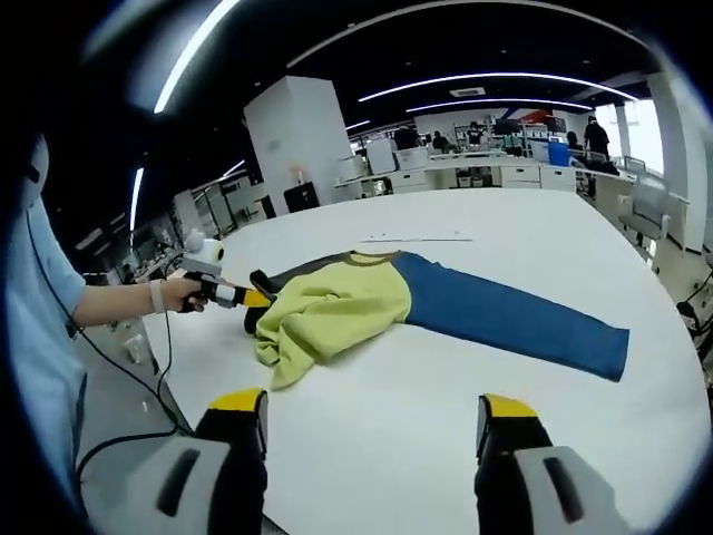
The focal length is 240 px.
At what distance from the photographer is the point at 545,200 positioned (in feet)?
2.02

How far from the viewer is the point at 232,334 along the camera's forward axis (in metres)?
0.38

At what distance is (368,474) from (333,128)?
12.051 feet

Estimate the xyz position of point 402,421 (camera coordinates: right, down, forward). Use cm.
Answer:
(3.0, 12.0, 18.1)

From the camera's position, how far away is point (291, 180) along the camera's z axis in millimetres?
2839

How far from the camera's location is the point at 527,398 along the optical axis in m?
0.15

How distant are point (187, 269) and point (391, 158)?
240.4 centimetres

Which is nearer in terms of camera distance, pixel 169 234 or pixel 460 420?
pixel 460 420

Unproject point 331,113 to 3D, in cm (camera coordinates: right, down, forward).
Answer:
(-54.7, -256.5, 277.1)

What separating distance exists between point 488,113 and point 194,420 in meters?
6.68

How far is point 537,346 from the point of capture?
0.21 m

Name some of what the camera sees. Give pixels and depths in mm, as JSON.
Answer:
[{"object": "blue sleeve", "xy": [524, 318], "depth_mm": 248}]

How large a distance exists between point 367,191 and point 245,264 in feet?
9.10

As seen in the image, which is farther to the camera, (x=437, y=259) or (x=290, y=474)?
(x=437, y=259)

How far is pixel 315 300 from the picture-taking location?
357 millimetres

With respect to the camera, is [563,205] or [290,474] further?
[563,205]

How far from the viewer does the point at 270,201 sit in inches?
127.44

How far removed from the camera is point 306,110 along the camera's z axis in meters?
2.41
